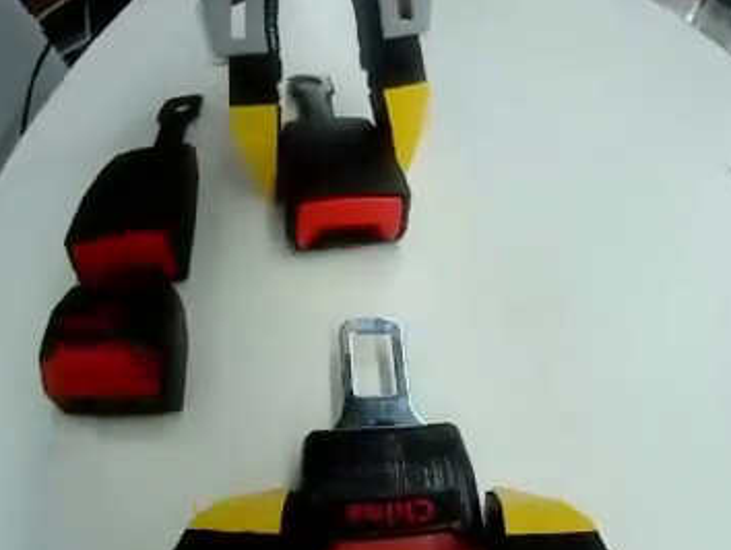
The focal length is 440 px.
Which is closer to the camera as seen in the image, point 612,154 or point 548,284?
point 548,284

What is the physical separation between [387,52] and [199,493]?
0.193m

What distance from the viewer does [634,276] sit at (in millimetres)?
216

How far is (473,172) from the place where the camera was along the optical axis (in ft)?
0.827

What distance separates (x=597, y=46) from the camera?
420 millimetres

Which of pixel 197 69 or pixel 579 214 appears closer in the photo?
pixel 579 214

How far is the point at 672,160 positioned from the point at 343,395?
1.122 feet

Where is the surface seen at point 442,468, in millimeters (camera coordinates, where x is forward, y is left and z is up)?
(115, -22, -54)

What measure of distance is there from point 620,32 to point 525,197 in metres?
0.476

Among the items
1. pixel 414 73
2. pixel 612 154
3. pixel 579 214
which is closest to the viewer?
pixel 414 73

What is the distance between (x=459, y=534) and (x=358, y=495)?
30mm

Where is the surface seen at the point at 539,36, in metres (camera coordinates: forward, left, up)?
(0.404, -0.187, 0.265)

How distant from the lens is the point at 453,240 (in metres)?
0.213

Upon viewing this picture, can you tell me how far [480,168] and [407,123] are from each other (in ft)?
0.245

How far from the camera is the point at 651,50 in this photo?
46.6 cm

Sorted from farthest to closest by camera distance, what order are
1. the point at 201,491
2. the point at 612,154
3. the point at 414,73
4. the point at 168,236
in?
the point at 612,154 → the point at 414,73 → the point at 168,236 → the point at 201,491

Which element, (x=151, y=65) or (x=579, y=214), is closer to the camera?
(x=579, y=214)

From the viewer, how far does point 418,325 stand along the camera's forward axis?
17.9cm

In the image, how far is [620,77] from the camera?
377mm

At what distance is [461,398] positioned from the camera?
0.526ft

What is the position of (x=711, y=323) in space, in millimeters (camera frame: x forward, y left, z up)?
(202, -206, -24)

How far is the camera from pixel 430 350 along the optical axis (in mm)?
172

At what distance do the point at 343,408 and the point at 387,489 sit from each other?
1.58 inches
